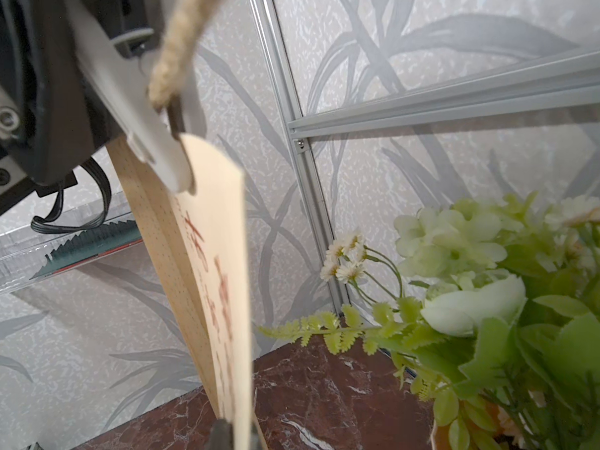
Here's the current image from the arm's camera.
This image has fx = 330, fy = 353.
### Could you estimate how far pixel (x=105, y=295) is from the camera (cm)?
About 60.6 centimeters from the camera.

### How far does pixel (x=22, y=399) lie from the point of view of this shot (cm)?
Pixel (x=22, y=399) sits about 57.1 centimeters away.

### Pixel (x=405, y=299): less than 34 centimeters from camera? Answer yes or no.
yes

### So which is further, pixel (x=230, y=95) or pixel (x=516, y=287)?
My answer is pixel (x=230, y=95).

### between pixel (x=496, y=40) and pixel (x=559, y=69) which is further from camera
Pixel (x=496, y=40) sits farther back.

